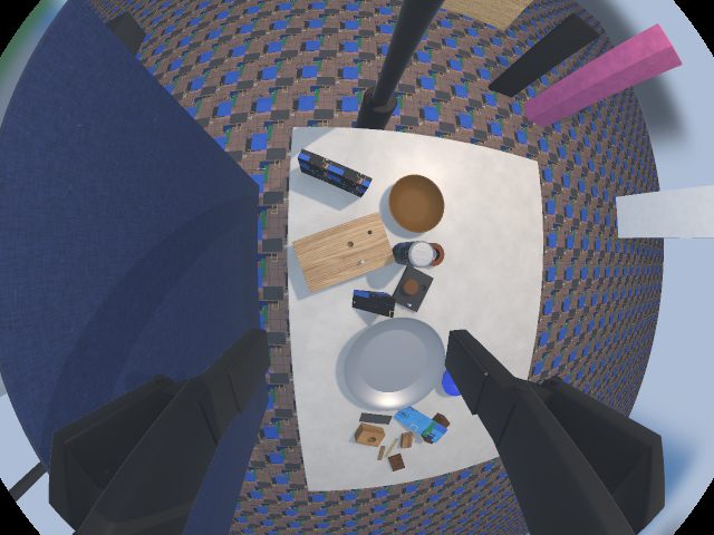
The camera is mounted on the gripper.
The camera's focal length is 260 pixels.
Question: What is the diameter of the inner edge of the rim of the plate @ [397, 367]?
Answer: approximately 26 centimetres

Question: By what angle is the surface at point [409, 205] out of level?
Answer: approximately 0 deg

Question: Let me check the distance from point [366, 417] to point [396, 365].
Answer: approximately 18 centimetres

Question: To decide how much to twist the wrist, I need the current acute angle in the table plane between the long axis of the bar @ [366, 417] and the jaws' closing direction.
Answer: approximately 15 deg

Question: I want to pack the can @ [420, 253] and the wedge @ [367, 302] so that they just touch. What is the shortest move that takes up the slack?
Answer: approximately 7 centimetres

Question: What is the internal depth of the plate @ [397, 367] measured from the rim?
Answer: approximately 3 centimetres

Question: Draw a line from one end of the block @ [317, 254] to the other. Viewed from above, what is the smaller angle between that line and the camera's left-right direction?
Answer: approximately 20 deg

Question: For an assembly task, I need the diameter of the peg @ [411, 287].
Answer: approximately 4 centimetres

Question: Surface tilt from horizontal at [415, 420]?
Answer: approximately 21 deg

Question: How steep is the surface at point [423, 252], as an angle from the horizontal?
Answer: approximately 0 deg

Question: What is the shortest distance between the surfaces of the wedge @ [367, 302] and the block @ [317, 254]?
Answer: approximately 4 centimetres

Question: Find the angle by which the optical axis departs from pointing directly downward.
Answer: approximately 8 deg

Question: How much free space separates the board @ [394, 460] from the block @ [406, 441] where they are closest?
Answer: approximately 4 centimetres

